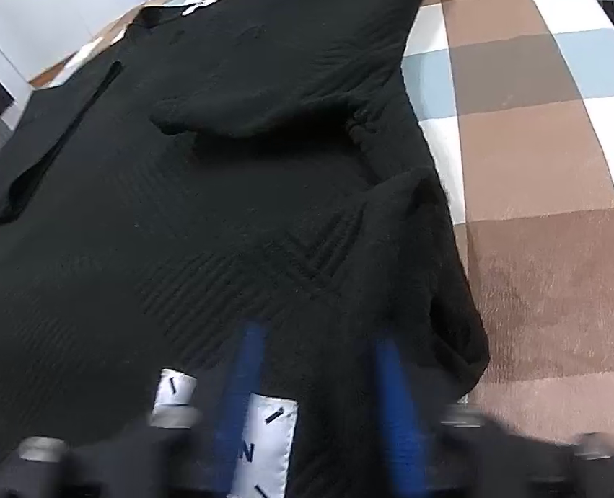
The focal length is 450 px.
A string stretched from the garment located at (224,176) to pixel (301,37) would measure 125 millimeters.
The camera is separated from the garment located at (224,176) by 253 millimeters.
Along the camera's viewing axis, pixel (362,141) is 215 millimeters out.
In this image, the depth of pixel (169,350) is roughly 187 millimeters.
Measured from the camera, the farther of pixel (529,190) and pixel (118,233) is pixel (118,233).
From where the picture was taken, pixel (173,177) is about 274 millimeters away.
